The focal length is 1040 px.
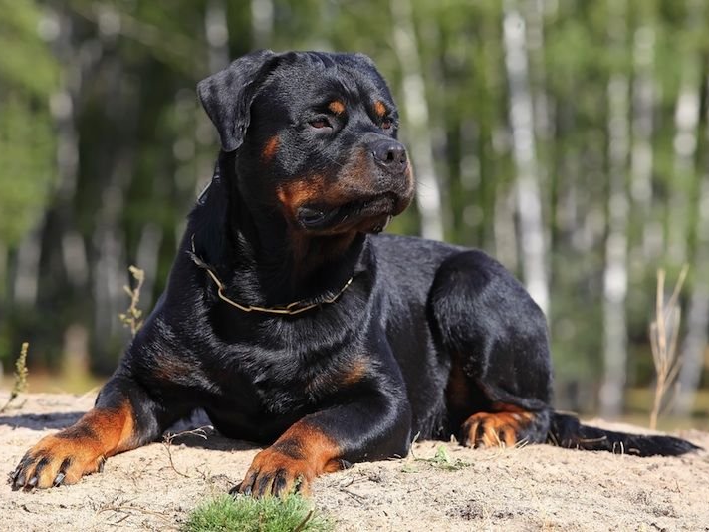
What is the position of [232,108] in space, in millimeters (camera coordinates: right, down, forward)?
(-520, -673, 4418)

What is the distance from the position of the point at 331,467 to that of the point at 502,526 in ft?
2.60

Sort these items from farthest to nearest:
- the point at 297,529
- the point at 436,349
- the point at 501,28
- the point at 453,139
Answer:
1. the point at 453,139
2. the point at 501,28
3. the point at 436,349
4. the point at 297,529

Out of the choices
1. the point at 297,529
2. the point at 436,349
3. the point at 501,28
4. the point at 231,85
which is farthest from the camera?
the point at 501,28

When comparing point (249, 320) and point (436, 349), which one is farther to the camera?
point (436, 349)

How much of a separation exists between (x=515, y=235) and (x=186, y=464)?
1870cm

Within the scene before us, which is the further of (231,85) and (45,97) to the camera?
(45,97)

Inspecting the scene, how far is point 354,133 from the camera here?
432cm

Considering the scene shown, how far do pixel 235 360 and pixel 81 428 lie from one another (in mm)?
694

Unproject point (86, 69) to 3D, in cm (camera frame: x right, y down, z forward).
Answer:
(-713, -522, 2752)

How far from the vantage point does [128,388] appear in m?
4.51

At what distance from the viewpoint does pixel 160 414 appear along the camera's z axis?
4.58 meters

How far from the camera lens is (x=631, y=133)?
22109 mm

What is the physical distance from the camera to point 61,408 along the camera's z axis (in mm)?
5918

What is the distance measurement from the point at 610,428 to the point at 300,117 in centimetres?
326

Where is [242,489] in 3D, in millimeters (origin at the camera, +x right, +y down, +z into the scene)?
(-399, 796, 3689)

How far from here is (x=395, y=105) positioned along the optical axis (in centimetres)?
482

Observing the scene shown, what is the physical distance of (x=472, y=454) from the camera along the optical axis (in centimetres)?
484

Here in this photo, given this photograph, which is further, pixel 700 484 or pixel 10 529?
pixel 700 484

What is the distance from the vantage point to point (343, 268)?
15.0ft

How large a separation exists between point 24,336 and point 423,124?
1141 centimetres

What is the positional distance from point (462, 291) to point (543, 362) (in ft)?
2.11

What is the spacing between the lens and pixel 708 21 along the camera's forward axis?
72.0 feet
